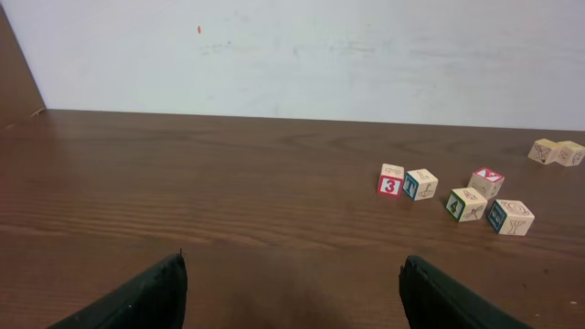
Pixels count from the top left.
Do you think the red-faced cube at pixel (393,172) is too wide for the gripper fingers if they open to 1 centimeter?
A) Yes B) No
A)
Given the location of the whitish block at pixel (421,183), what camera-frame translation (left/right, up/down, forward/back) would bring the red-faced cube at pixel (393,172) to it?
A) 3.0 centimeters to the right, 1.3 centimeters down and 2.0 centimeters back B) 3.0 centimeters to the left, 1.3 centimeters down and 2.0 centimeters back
A)
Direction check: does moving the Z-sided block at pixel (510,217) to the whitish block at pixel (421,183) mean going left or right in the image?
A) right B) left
B)
